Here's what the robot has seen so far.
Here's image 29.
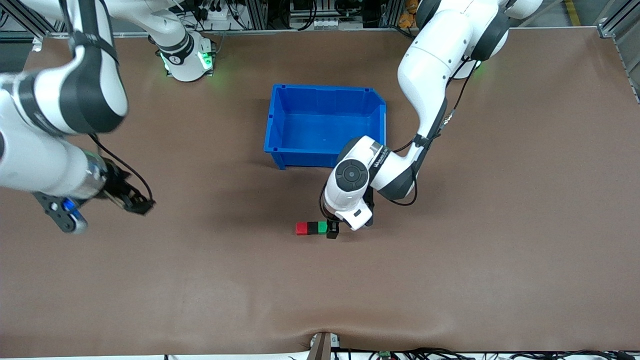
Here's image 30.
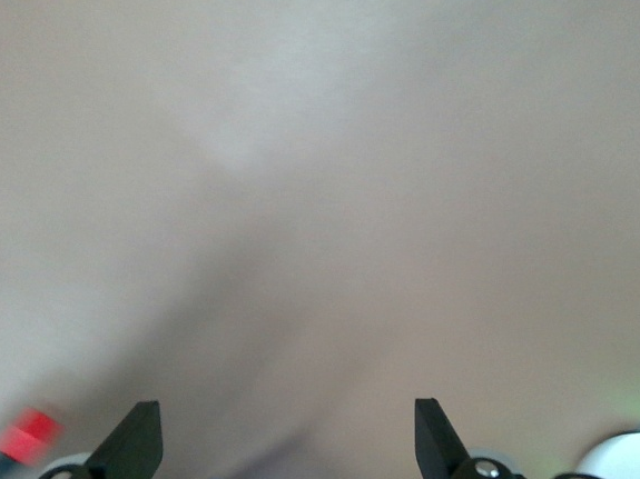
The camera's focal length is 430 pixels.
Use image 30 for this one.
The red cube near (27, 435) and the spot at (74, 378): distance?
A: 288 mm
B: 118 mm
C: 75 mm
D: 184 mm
C
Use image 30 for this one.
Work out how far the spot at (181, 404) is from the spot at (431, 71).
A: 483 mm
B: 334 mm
A
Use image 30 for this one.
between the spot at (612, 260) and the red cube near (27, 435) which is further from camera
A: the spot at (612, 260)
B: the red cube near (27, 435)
A
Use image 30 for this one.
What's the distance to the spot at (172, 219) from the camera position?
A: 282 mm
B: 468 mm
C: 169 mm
B
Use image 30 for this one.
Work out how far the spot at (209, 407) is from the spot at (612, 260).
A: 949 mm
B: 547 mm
B
